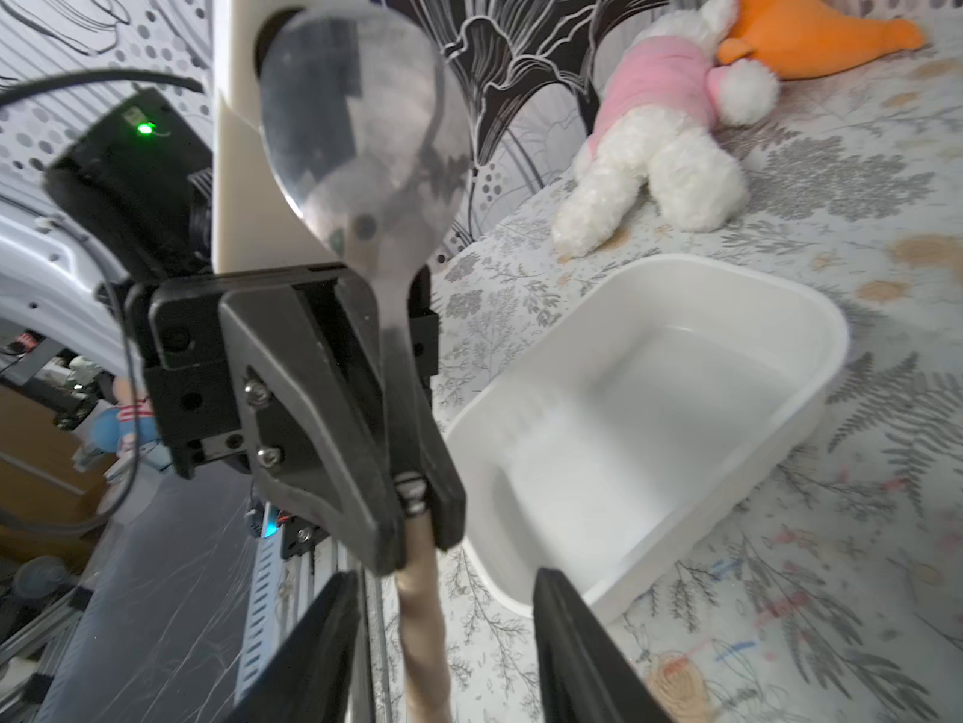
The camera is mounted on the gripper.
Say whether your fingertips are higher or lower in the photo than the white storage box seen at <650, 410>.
lower
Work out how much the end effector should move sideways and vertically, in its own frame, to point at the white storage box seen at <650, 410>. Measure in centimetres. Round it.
15 cm to the right, then 8 cm down
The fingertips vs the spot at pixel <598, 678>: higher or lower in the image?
higher
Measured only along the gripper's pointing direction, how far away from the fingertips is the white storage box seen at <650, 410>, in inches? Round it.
8 in
